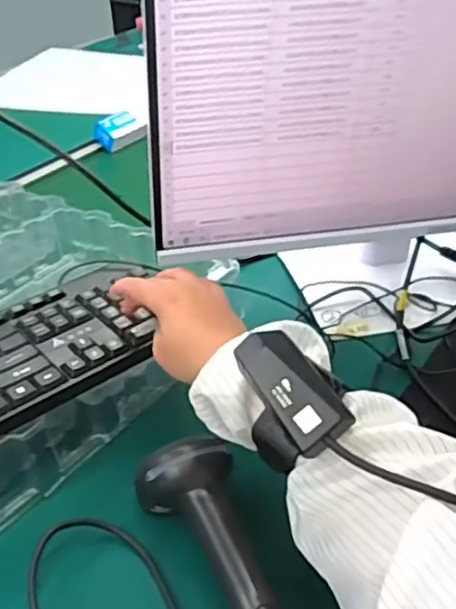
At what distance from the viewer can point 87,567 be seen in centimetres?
42.4

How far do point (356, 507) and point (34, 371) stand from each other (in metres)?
0.267

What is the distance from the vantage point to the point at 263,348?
351 millimetres

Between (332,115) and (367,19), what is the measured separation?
6.5 cm

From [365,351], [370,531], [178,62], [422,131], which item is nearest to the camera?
[370,531]

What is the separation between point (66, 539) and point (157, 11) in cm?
36.4

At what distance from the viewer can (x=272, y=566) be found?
15.20 inches

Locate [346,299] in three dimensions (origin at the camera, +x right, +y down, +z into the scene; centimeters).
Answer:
(12.2, 0.0, 69.5)

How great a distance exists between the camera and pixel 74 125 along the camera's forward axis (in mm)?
1070

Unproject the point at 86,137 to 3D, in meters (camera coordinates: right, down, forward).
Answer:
(-0.227, -0.253, 1.066)

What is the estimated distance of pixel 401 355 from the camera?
24.31 inches

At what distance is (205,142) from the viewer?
0.520 m

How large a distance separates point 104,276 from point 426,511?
1.224 ft

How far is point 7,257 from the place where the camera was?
2.388 feet

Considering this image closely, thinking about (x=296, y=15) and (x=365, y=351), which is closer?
(x=296, y=15)

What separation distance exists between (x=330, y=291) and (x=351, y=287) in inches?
0.86

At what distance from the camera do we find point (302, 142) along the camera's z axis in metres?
0.536

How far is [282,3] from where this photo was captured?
0.476 m

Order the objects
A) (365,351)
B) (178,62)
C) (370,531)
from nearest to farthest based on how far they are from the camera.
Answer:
1. (370,531)
2. (178,62)
3. (365,351)

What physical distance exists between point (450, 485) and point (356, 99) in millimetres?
314

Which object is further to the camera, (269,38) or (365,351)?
(365,351)

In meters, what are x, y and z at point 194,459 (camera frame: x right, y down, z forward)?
(-0.023, 0.106, 0.423)
